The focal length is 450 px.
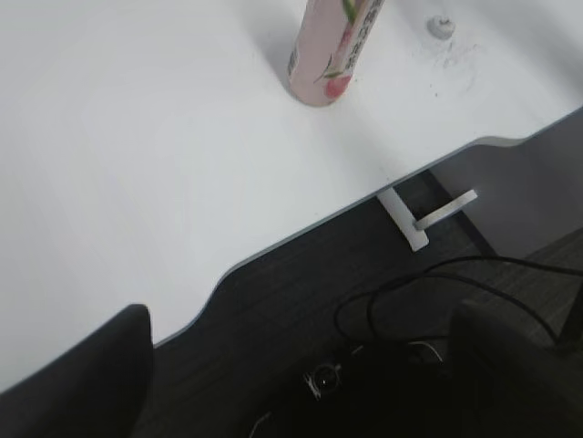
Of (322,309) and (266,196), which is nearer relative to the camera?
(266,196)

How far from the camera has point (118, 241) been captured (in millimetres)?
271

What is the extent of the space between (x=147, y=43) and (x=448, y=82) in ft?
0.836

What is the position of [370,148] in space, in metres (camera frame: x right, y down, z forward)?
(0.058, -0.044, 0.342)

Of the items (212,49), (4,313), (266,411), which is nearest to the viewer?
(4,313)

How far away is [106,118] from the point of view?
0.312m

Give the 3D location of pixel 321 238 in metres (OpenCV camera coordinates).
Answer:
(0.061, 0.073, 1.014)

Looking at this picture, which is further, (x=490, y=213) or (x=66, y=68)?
(x=490, y=213)

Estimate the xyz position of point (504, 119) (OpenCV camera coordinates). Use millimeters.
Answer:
(179, -74, 385)

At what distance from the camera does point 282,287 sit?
94.2cm

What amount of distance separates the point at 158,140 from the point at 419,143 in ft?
0.650

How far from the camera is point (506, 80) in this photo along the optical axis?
0.409 m

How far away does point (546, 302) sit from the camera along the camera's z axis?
1.051 meters

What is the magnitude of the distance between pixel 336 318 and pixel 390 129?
647 mm

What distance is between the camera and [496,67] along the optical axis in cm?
41.6

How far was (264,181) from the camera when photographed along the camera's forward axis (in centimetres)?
31.1

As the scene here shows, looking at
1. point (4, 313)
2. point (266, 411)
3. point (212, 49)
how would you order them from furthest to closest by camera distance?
1. point (266, 411)
2. point (212, 49)
3. point (4, 313)

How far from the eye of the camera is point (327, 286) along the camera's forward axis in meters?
0.964

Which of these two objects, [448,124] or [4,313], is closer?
[4,313]

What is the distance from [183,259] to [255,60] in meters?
0.180

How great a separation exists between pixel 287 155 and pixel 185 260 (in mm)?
106

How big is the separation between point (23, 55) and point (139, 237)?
0.170 meters

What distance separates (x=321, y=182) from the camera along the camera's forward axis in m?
0.319
